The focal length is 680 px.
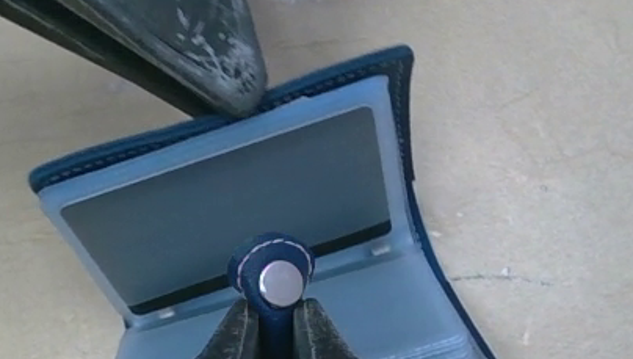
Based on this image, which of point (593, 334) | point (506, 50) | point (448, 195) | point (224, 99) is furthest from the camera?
point (506, 50)

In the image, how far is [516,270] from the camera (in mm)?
213

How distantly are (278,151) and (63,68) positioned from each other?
0.476 ft

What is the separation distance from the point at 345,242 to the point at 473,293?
44 millimetres

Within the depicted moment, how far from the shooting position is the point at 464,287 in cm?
21.2

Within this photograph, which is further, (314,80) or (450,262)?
(450,262)

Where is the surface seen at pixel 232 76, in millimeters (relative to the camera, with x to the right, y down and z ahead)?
(-20, -24, 162)

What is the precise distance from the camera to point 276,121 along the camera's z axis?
0.173m

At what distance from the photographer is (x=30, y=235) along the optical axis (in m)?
0.244

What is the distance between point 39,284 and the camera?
0.234 m

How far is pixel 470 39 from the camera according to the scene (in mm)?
257

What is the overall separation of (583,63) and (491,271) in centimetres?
8.6

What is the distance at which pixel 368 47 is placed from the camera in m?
0.262

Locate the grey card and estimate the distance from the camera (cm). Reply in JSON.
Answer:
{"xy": [232, 203], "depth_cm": 18.6}

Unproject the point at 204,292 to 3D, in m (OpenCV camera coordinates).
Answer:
(-0.035, 0.035, 0.206)

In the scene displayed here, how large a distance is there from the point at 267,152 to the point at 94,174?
0.044 m

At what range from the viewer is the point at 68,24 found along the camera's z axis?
0.171 meters

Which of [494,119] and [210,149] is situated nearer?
[210,149]
